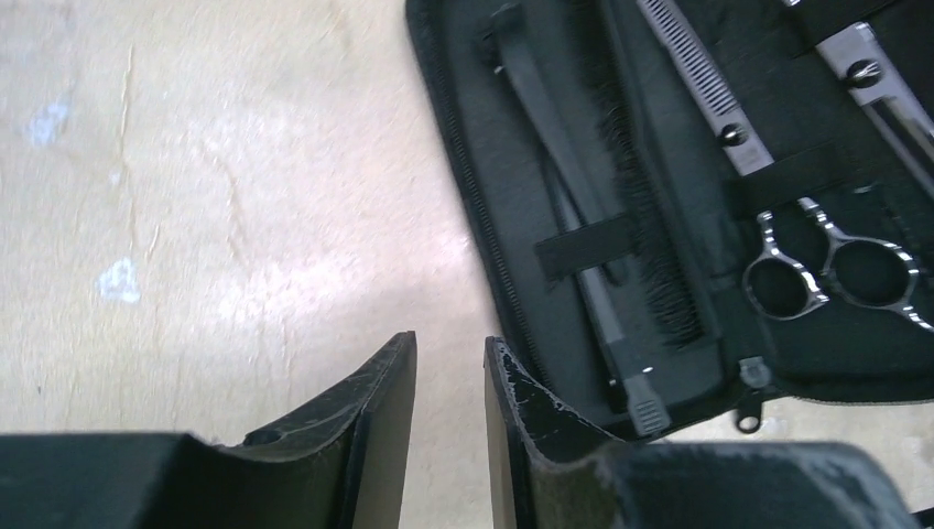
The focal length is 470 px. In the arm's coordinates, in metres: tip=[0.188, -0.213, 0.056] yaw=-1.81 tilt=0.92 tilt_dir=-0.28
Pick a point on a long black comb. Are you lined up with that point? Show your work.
Long black comb: at (651, 259)
Going straight down, the gripper lands at: (447, 336)
Error right in the image ≈ 0.083 m
Error up in the image ≈ 0.033 m
Image right, in the arm's axes = (cos(yaw), sin(yaw)) = (cos(-1.81), sin(-1.81)) = (-0.237, -0.972)
Image up, in the arm's axes = (-sin(yaw), cos(yaw)) = (0.972, -0.237)
Move = error right × image right + error up × image up = 0.083 × (-0.237, -0.972) + 0.033 × (0.972, -0.237) = (0.012, -0.088) m
Target = tip + move = (0.188, -0.213) + (0.012, -0.088) = (0.200, -0.301) m
Distance to move = √(0.012² + (-0.088)²) = 0.089 m
Lined up (within 0.02 m)? 0.089 ≥ 0.02, so no
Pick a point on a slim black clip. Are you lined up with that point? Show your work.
Slim black clip: at (545, 122)
Going straight down, the gripper lands at: (447, 336)
Error right in the image ≈ 0.038 m
Error up in the image ≈ 0.085 m
Image right, in the arm's axes = (cos(yaw), sin(yaw)) = (cos(-1.81), sin(-1.81)) = (-0.237, -0.972)
Image up, in the arm's axes = (-sin(yaw), cos(yaw)) = (0.972, -0.237)
Move = error right × image right + error up × image up = 0.038 × (-0.237, -0.972) + 0.085 × (0.972, -0.237) = (0.074, -0.057) m
Target = tip + move = (0.188, -0.213) + (0.074, -0.057) = (0.262, -0.270) m
Distance to move = √(0.074² + (-0.057)²) = 0.093 m
Lined up (within 0.02 m)? 0.093 ≥ 0.02, so no
